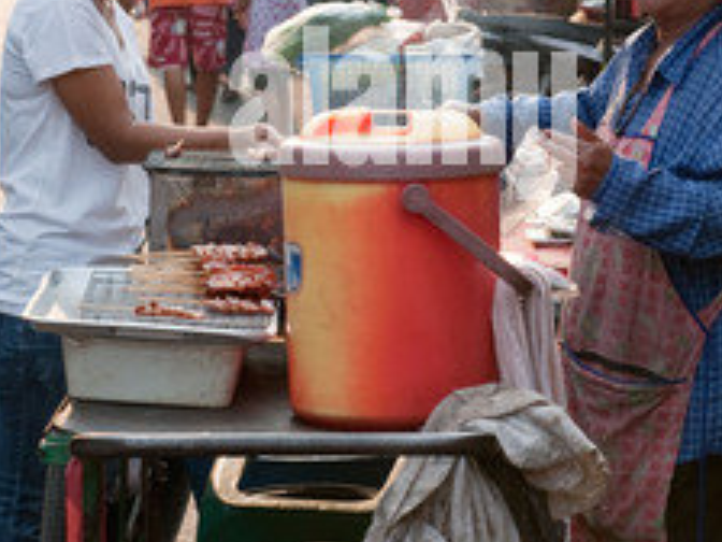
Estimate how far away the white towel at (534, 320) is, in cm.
302.7
